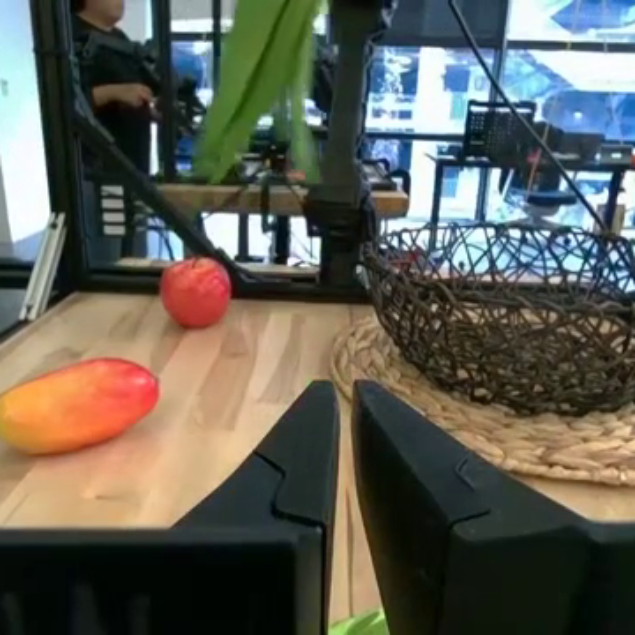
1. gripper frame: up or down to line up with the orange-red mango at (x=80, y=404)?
Go down.
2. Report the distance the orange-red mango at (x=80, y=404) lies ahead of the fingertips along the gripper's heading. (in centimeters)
25.7 centimeters forward.
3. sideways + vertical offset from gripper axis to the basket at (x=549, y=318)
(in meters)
Go 0.164 meters right and 0.088 meters down.
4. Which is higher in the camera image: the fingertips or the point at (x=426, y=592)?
In the camera image, the fingertips appear higher than the point at (x=426, y=592).
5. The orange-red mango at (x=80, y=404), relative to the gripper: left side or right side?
Going by the photo, left.
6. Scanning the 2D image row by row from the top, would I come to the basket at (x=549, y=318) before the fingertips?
Yes.
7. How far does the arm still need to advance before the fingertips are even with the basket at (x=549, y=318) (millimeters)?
About 295 millimeters along the axis.
